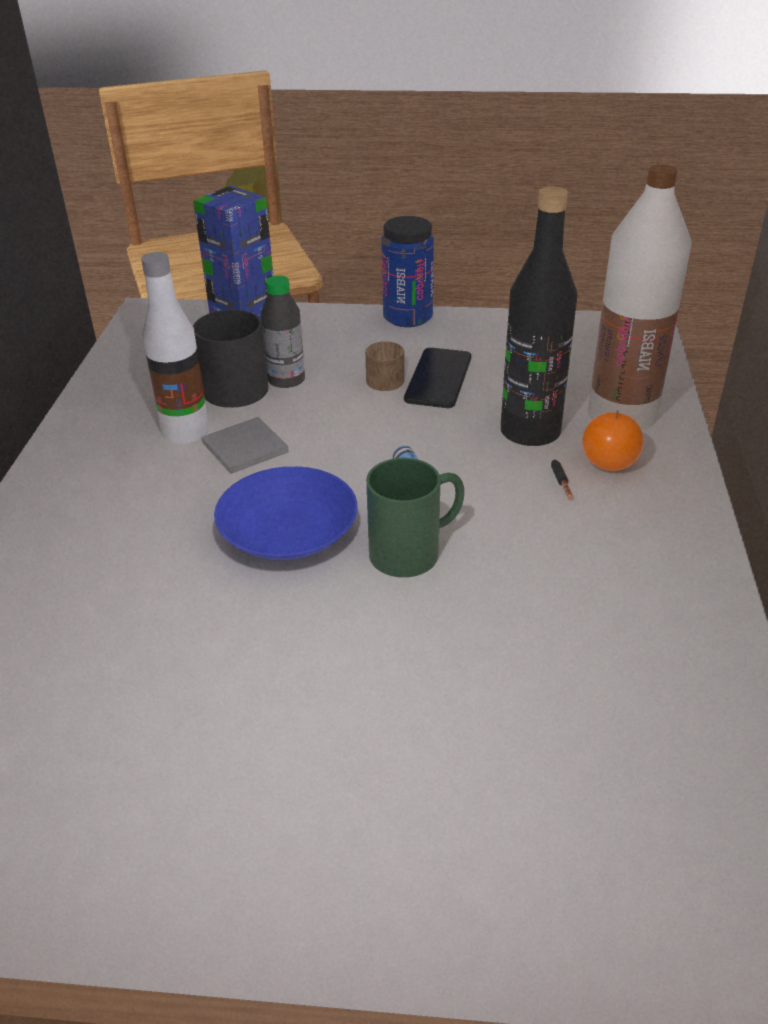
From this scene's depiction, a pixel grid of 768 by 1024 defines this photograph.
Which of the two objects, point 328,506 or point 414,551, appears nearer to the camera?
point 414,551

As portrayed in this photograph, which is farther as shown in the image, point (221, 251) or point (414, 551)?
point (221, 251)

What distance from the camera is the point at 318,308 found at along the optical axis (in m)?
1.46

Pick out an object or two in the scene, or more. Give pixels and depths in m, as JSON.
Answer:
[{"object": "mug", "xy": [231, 360], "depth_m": 1.197}]

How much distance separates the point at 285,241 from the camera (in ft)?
8.28

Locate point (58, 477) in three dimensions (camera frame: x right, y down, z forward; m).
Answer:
(-0.387, -0.041, 1.127)

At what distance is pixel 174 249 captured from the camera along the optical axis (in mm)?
2493

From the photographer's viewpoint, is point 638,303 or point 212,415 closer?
point 638,303

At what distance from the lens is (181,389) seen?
113.1 cm

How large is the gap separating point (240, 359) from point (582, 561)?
504 millimetres

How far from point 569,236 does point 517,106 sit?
1711 mm

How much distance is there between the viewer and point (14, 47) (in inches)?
49.12

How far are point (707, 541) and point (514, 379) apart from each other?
0.29 metres

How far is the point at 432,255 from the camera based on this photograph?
1.35 metres

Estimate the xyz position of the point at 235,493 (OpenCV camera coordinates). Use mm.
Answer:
(-165, -21, 1052)

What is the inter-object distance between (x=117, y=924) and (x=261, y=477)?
51.1 cm

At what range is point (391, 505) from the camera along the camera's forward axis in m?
0.92

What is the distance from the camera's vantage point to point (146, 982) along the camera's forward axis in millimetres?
662
